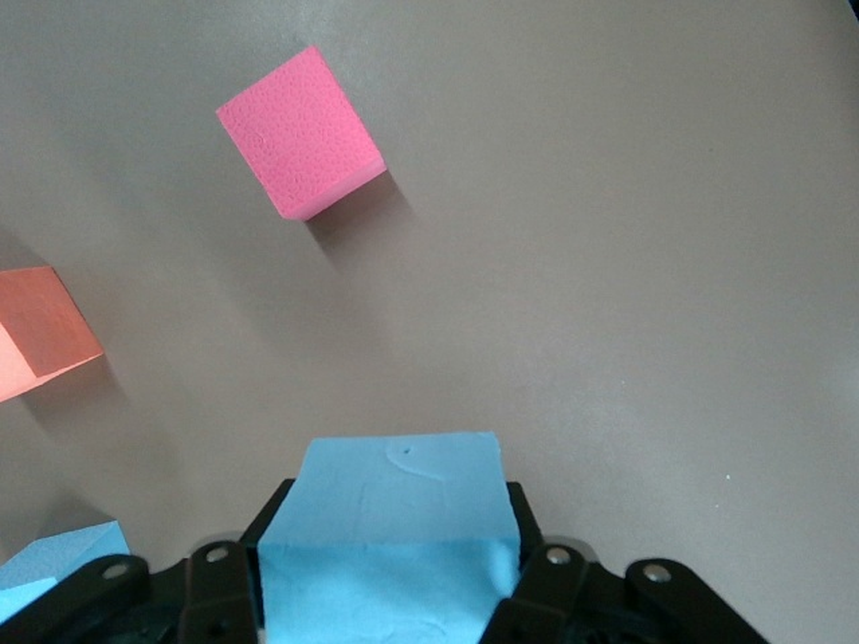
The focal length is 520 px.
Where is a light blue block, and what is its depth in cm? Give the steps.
Location: (389, 546)
Endpoints: (262, 538), (518, 538)
Size in the image = 518 - 262 = 256 px
Actual size ~ 6.0 cm
Depth = focal length * actual size / size in the image = 520 * 6.0 / 256 = 12.2 cm
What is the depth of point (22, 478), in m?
0.345
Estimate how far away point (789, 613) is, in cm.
37.2
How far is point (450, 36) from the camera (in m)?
0.303
